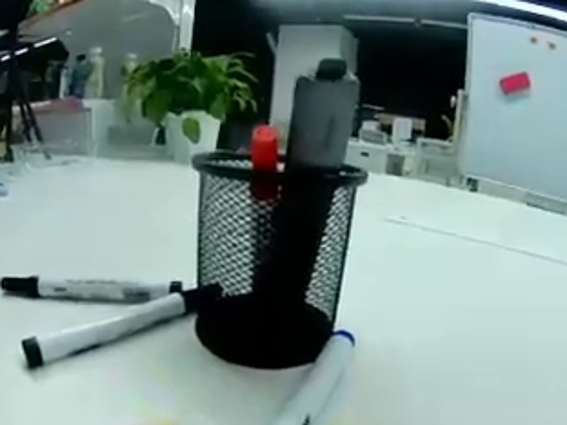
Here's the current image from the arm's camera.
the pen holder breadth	0.07 m
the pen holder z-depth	0.16 m
